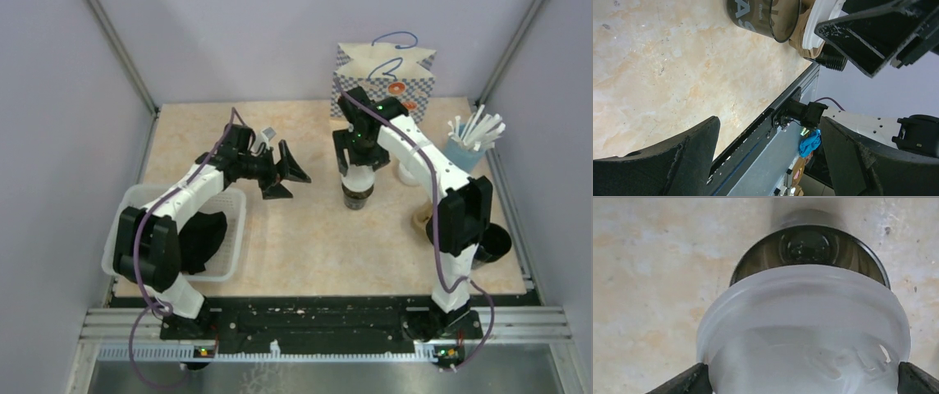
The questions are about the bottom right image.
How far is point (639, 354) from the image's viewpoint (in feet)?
1.140

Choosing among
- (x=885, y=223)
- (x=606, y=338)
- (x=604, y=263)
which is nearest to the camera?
(x=885, y=223)

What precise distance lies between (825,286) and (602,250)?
232 millimetres

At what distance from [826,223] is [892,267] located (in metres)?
0.064

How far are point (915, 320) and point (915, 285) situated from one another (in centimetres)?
3.5

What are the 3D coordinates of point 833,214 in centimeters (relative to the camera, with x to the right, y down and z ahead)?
(5.0, -6.0, 27.3)

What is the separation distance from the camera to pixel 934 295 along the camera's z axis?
29.3 cm

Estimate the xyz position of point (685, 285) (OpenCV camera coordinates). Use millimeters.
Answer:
(-64, -8, 312)

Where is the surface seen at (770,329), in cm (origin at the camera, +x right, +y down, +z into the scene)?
(0.2, 1.1, 12.5)

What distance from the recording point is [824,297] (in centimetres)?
12.5

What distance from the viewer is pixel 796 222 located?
279mm

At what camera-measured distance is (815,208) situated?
272 mm

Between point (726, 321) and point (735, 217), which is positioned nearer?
point (726, 321)

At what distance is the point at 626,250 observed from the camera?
0.302m

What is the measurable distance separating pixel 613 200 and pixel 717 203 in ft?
0.245

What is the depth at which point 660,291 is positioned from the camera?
12.47 inches

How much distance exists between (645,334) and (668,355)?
27 millimetres

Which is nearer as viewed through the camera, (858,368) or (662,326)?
(858,368)

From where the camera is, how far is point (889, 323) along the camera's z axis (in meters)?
0.130

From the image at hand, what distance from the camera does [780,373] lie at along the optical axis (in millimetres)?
134

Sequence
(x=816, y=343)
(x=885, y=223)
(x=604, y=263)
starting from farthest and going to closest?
(x=604, y=263) > (x=885, y=223) > (x=816, y=343)

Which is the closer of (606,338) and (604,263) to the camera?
(604,263)
